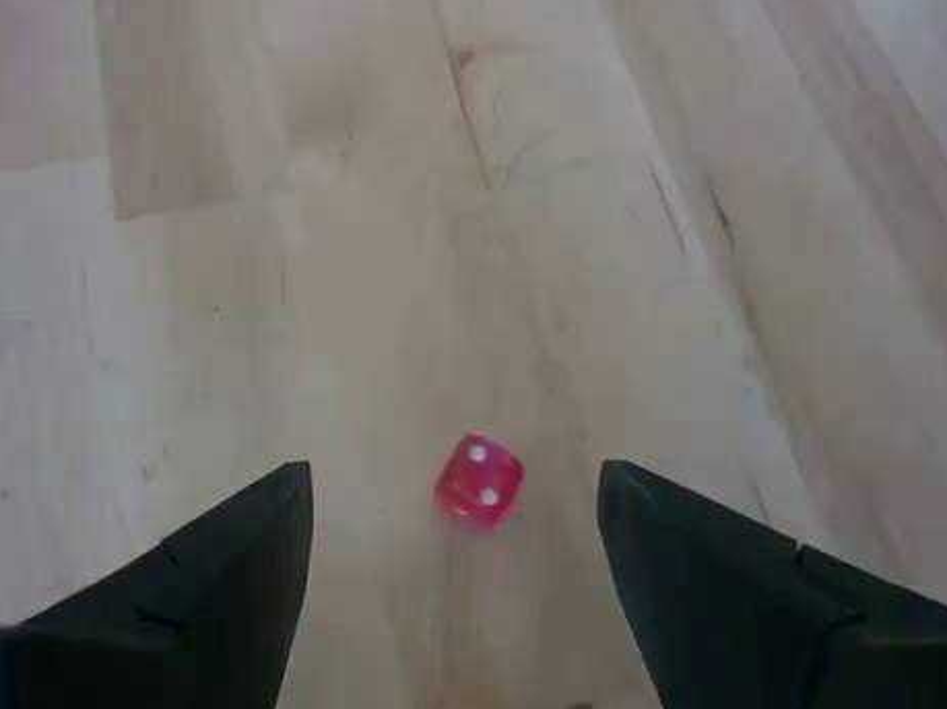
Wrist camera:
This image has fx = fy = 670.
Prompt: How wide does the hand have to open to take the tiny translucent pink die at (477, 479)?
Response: 1.4 cm

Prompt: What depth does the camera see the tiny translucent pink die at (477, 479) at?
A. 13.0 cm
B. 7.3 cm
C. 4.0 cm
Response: A.

